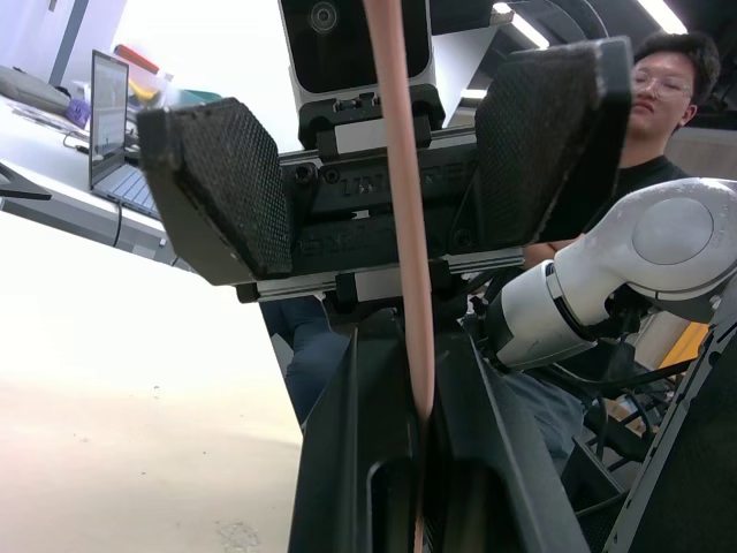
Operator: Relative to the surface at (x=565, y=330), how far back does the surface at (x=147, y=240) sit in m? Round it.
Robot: 0.53 m
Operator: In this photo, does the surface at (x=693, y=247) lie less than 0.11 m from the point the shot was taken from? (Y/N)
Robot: N
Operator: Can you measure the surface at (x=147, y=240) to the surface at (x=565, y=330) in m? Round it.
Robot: 0.74 m
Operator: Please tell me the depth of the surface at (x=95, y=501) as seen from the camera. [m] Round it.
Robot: 0.25 m
